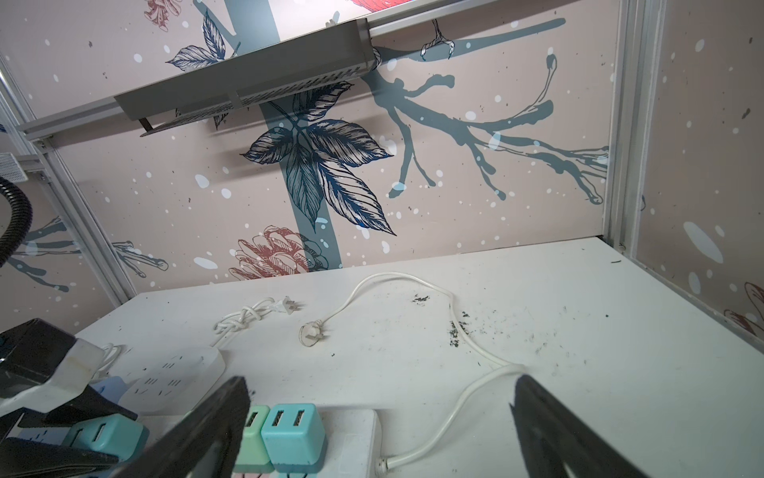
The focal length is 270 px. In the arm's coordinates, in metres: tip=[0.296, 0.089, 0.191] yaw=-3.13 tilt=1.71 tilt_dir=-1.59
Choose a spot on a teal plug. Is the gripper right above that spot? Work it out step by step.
Teal plug: pixel (293, 432)
Going straight down, the gripper lands: below the picture
Error right in the picture ≈ -0.087 m
Error up in the picture ≈ 0.077 m
Picture right, in the arm's axes = (cos(yaw), sin(yaw)) = (cos(-3.13), sin(-3.13)) = (-1.000, -0.012)
Picture up, in the arm's axes = (-sin(yaw), cos(yaw)) = (0.012, -1.000)
Move = error right · picture right + error up · picture up = -0.087 · (-1.000, -0.012) + 0.077 · (0.012, -1.000) = (0.088, -0.076) m
New position = tip + move = (0.296, 0.089) + (0.088, -0.076) = (0.384, 0.013) m
Length of the move = √(0.088² + (-0.076)²) = 0.116 m
Lined up (within 0.02 m)? 0.116 ≥ 0.02, so no
